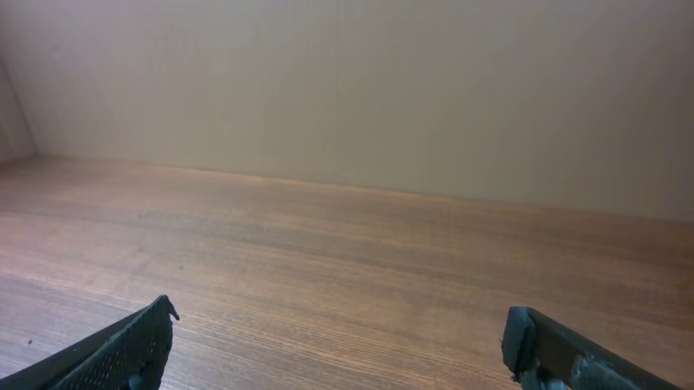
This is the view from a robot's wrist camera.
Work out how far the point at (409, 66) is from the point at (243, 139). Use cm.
34.8cm.
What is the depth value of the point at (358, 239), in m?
0.489m.
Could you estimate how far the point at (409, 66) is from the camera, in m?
0.552m.
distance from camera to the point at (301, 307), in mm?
371mm.
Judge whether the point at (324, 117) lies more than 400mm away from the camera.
Yes.
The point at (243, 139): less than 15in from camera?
No.
